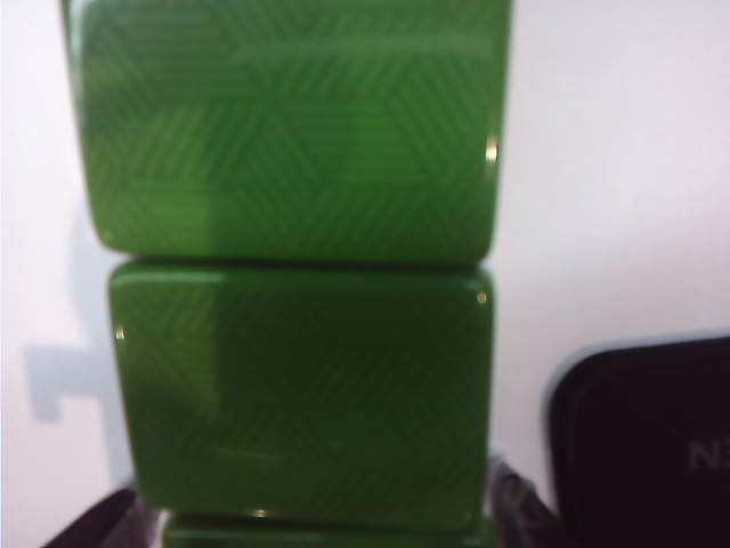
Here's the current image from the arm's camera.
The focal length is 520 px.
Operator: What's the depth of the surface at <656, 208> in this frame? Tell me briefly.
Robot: The range from the camera to the surface at <656, 208> is 9.2 cm.
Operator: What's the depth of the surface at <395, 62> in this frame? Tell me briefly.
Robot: The range from the camera to the surface at <395, 62> is 4.8 cm.
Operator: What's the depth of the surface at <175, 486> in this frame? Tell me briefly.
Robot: The range from the camera to the surface at <175, 486> is 6.5 cm.
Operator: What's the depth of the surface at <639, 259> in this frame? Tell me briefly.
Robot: The range from the camera to the surface at <639, 259> is 9.5 cm.
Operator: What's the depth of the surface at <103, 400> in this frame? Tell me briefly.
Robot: The range from the camera to the surface at <103, 400> is 11.5 cm.
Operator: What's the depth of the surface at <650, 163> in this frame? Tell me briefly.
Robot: The range from the camera to the surface at <650, 163> is 9.0 cm.
